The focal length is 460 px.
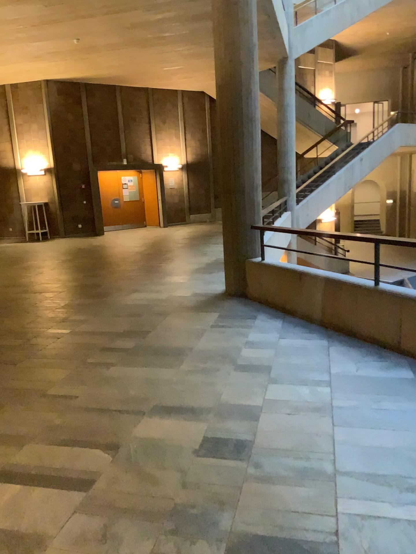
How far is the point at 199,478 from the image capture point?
2387 mm

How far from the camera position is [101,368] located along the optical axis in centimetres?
389

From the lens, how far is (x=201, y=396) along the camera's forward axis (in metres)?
3.30

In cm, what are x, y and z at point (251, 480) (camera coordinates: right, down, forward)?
(23, 107, 234)

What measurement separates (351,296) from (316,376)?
1.15 metres

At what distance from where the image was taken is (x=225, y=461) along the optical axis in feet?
8.28

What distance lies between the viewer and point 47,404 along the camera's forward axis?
3.31m

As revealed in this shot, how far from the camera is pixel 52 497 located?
229cm

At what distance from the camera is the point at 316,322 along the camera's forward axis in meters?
4.80

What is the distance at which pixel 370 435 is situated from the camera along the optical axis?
269 cm

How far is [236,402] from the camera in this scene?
3178 millimetres

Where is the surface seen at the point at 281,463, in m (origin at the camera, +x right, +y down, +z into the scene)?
(0.40, 1.03, 2.47)

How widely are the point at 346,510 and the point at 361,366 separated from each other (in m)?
1.74

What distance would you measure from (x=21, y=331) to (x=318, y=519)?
12.6 feet

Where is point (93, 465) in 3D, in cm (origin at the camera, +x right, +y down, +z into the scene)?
(-63, 107, 254)

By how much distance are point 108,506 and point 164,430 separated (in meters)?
0.70

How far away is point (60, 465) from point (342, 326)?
9.56 feet
